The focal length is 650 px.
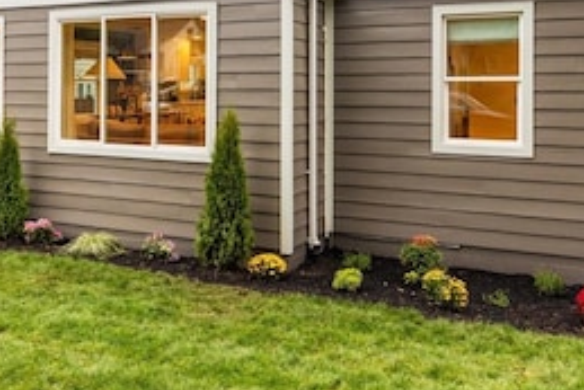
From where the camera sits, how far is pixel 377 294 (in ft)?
20.4

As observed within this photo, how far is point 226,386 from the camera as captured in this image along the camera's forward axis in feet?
13.4

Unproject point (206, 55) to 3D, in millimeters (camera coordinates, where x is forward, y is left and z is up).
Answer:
(6889, 953, 1545)

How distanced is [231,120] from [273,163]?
64cm

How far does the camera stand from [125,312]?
211 inches

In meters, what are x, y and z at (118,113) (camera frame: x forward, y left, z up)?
(7.48, 2.08, 0.98)

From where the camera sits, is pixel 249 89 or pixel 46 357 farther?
pixel 249 89

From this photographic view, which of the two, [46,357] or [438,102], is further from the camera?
[438,102]

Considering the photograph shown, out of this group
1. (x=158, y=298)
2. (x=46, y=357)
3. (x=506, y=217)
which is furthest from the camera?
(x=506, y=217)

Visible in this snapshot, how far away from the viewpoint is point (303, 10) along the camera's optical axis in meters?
6.68

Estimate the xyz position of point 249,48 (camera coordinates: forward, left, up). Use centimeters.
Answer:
(661, 46, 155)

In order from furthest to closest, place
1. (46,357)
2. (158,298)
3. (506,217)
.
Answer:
(506,217), (158,298), (46,357)

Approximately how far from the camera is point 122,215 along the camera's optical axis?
749 cm

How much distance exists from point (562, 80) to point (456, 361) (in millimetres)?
3264

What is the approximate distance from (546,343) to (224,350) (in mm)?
2335

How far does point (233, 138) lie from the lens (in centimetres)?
643

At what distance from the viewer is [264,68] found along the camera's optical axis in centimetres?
658

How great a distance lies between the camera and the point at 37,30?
760cm

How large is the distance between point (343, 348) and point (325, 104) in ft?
10.6

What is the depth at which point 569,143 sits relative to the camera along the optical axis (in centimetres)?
654

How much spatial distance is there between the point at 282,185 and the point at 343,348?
222 centimetres

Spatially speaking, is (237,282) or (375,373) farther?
(237,282)

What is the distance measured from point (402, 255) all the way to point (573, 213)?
1686 mm
